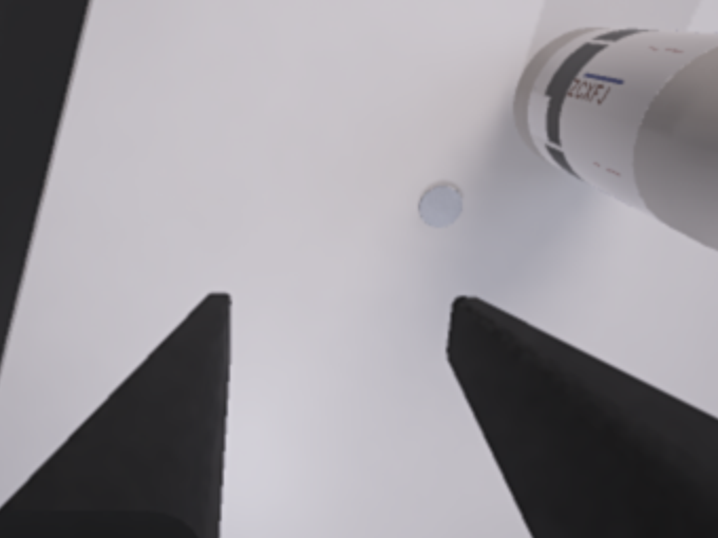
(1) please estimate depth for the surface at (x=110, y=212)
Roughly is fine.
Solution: Its depth is about 26 cm.
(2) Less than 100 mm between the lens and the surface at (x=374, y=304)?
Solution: no
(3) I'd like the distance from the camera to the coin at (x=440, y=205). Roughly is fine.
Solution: Maybe 28 cm.
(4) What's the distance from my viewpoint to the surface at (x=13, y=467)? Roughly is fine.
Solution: 30 cm.
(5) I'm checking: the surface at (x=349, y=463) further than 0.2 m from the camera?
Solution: yes
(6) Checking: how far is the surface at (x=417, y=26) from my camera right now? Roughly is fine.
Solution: Approximately 24 cm.
